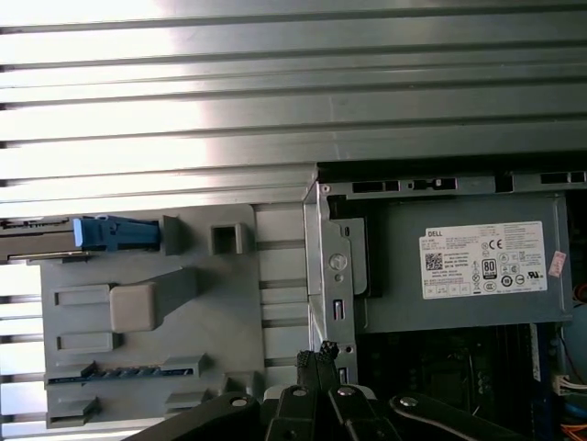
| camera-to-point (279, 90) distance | 37.8cm |
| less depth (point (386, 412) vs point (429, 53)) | point (386, 412) |
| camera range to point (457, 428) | 9.3cm |
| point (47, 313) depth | 35.8cm |
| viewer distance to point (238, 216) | 37.0cm |
